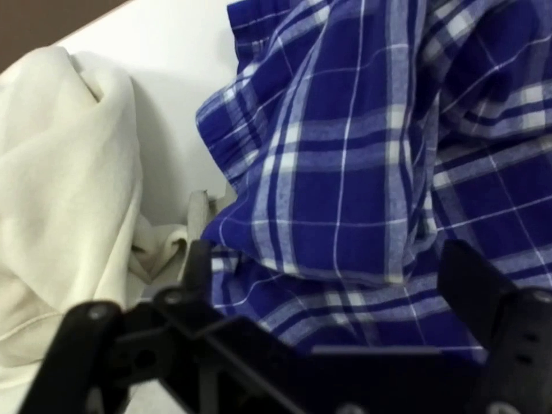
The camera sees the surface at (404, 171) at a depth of 19 cm.
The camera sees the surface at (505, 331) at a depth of 10 cm.
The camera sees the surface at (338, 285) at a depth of 27 cm.
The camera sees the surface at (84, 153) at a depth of 25 cm.
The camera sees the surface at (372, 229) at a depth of 19 cm.
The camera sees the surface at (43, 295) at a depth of 25 cm.
